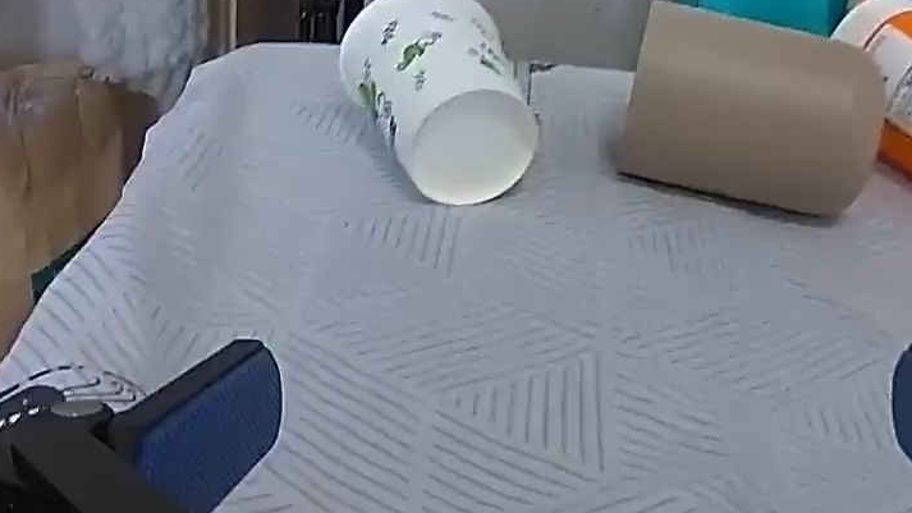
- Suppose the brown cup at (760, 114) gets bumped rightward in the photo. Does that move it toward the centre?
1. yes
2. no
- 2. no
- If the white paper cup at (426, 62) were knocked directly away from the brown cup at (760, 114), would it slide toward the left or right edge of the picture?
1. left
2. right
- 1. left
